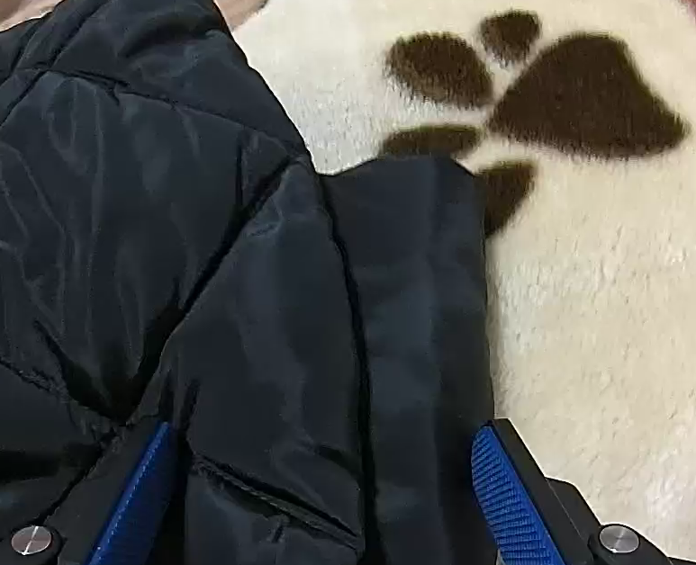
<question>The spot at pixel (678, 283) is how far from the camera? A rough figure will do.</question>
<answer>Its depth is about 14 cm.</answer>
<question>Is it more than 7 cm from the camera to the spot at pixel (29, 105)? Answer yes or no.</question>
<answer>Yes</answer>
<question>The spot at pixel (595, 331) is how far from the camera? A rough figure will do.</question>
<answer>14 cm.</answer>
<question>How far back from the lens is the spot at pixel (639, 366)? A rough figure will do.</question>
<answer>14 cm.</answer>
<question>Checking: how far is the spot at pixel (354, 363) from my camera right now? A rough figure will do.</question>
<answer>It's about 12 cm away.</answer>
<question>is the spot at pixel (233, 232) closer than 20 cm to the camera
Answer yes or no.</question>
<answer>Yes</answer>
